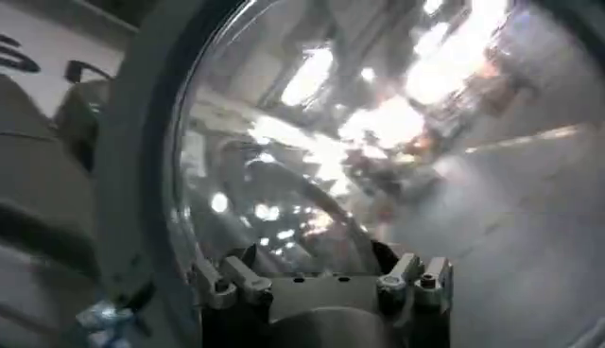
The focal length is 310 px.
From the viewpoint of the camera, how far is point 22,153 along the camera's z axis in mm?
374

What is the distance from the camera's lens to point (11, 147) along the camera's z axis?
37.1 centimetres

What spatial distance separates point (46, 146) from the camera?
0.41 metres

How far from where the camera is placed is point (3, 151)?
0.36m
